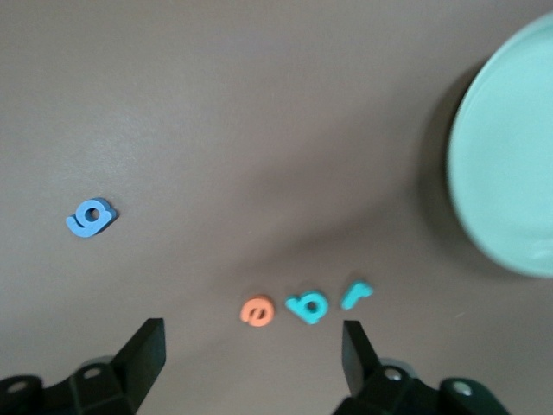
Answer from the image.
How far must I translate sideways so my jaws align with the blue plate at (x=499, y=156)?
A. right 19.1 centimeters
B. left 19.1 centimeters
A
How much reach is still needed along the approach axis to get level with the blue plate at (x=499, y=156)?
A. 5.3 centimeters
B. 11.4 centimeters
B
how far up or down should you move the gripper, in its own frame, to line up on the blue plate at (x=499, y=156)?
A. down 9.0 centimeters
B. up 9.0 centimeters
B
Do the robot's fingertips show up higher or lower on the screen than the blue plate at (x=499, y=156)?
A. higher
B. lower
B
